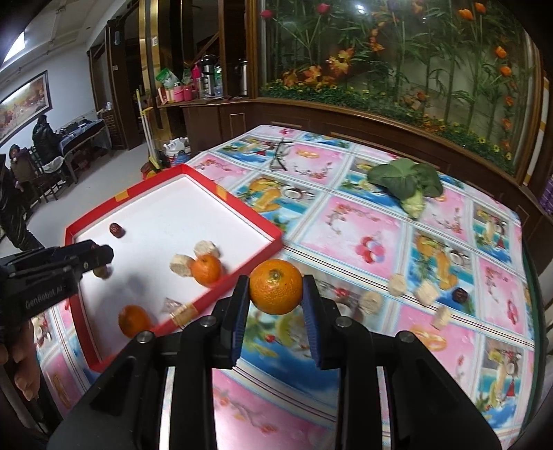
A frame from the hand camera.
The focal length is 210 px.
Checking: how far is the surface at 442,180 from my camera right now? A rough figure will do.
Roughly 0.33 m
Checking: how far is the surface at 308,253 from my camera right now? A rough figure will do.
Roughly 0.25 m
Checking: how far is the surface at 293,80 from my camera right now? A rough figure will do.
Roughly 1.06 m
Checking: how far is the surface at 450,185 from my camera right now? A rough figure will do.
Roughly 0.32 m
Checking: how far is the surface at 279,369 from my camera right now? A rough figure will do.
Roughly 0.15 m
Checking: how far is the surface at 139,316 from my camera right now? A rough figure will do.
Roughly 0.15 m
